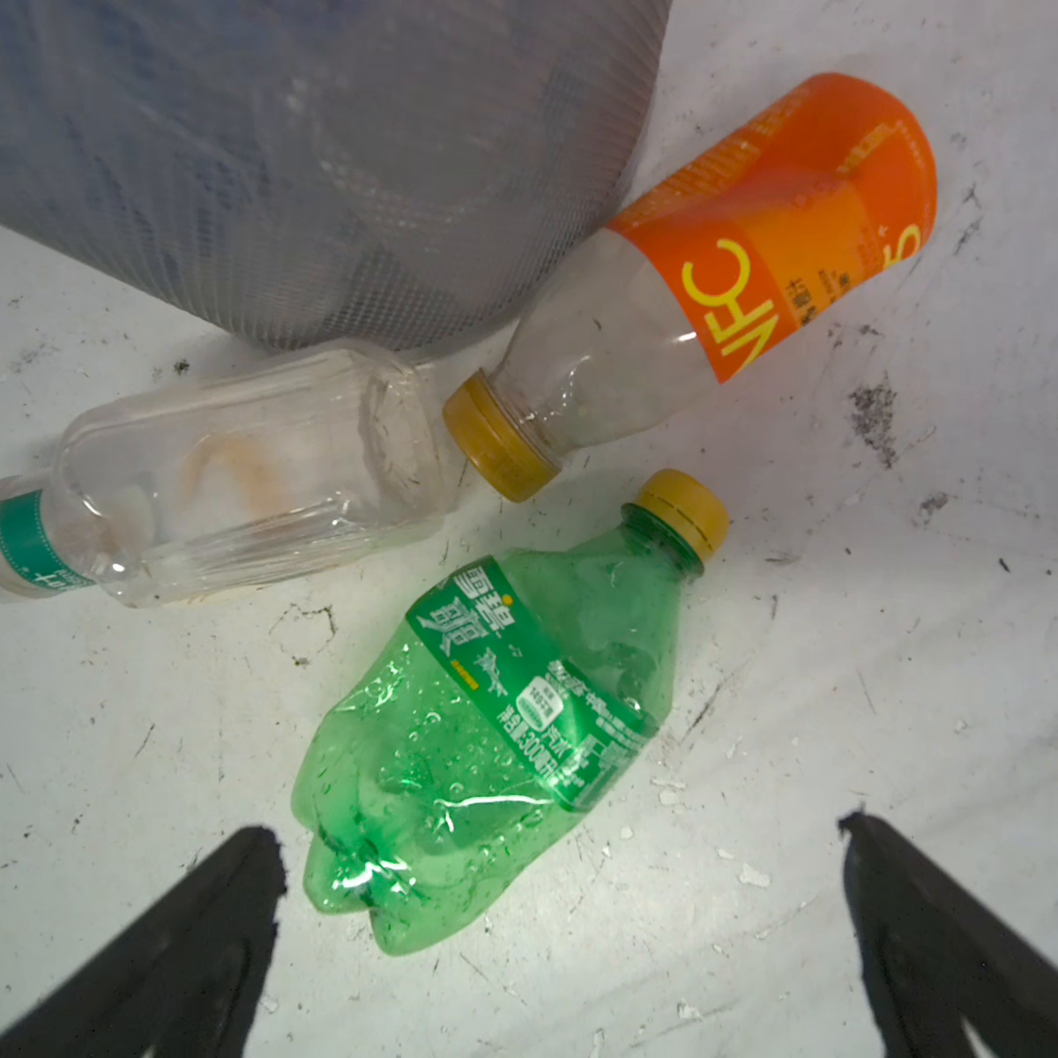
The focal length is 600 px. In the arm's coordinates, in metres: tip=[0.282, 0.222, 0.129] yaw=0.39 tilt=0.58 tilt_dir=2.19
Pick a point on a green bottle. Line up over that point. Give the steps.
Green bottle: pixel (488, 724)
Spot straight below the gripper: (584, 736)
Offset right in the image: about -0.029 m
Offset up in the image: about 0.001 m
Image right, in the arm's axes = (cos(yaw), sin(yaw)) = (cos(0.39), sin(0.39)) = (0.925, 0.380)
Image up, in the arm's axes = (-sin(yaw), cos(yaw)) = (-0.380, 0.925)
Move = offset right * image right + offset up * image up = -0.029 * (0.925, 0.380) + 0.001 * (-0.380, 0.925) = (-0.027, -0.010) m
Target = tip + move = (0.282, 0.222) + (-0.027, -0.010) = (0.255, 0.212) m
Length of the move = sqrt((-0.027)^2 + (-0.010)^2) = 0.029 m
Lined up before moving (within 0.02 m)? 0.029 >= 0.02, so no
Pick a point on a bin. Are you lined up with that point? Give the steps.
Bin: pixel (230, 166)
Spot straight below the gripper: (584, 736)
Offset right in the image: about -0.058 m
Offset up in the image: about 0.110 m
Image right, in the arm's axes = (cos(yaw), sin(yaw)) = (cos(0.39), sin(0.39)) = (0.925, 0.380)
Image up, in the arm's axes = (-sin(yaw), cos(yaw)) = (-0.380, 0.925)
Move = offset right * image right + offset up * image up = -0.058 * (0.925, 0.380) + 0.110 * (-0.380, 0.925) = (-0.095, 0.080) m
Target = tip + move = (0.282, 0.222) + (-0.095, 0.080) = (0.187, 0.302) m
Length of the move = sqrt((-0.095)^2 + 0.080^2) = 0.124 m
Lined up (within 0.02 m)? 0.124 >= 0.02, so no
